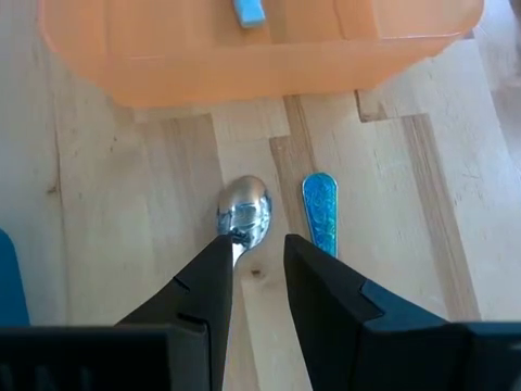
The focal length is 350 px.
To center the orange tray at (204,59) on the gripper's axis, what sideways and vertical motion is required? left 2.2 cm, then up 5.6 cm
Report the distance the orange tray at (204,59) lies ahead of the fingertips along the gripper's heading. 5.7 cm
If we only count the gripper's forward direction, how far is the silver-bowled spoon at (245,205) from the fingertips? 8.5 cm
